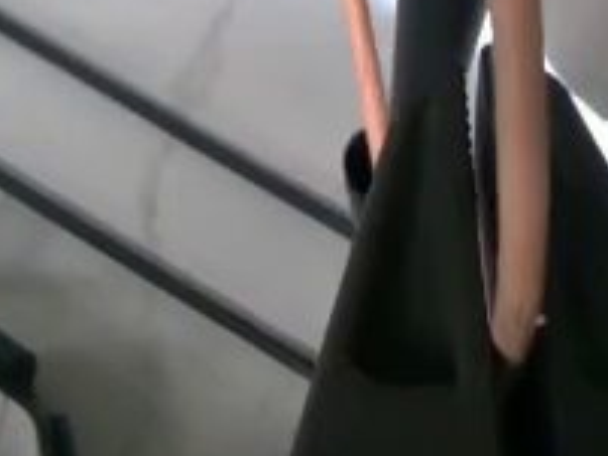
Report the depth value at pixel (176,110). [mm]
1081mm
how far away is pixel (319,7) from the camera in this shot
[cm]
107.7cm
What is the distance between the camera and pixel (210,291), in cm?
104.7cm
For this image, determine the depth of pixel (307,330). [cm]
103.2cm
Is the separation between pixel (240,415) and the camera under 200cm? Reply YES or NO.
YES
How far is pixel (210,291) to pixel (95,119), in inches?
9.0in
